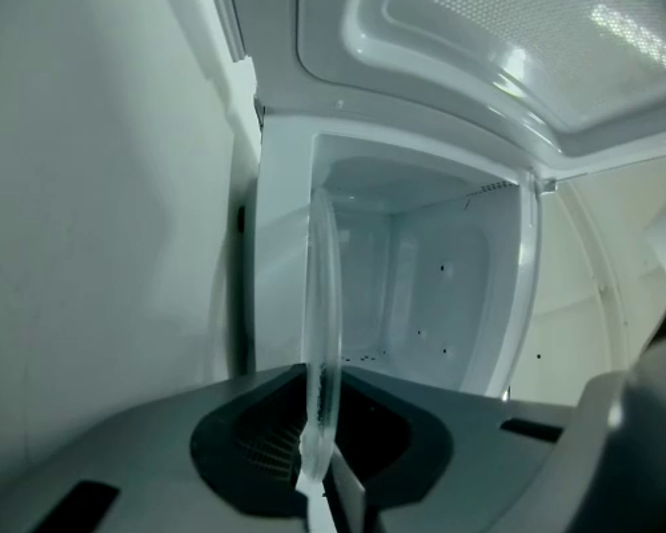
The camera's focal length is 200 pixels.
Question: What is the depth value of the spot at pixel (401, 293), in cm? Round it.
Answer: Approximately 36 cm.

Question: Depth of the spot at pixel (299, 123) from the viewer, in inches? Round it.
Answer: Approximately 4 in.

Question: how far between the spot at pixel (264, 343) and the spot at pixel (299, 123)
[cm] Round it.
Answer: Approximately 12 cm.

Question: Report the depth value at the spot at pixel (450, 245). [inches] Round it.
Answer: Approximately 9 in.

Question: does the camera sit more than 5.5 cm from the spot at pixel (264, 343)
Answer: Yes.

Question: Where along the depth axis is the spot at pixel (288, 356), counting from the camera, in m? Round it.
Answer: Approximately 0.11 m.

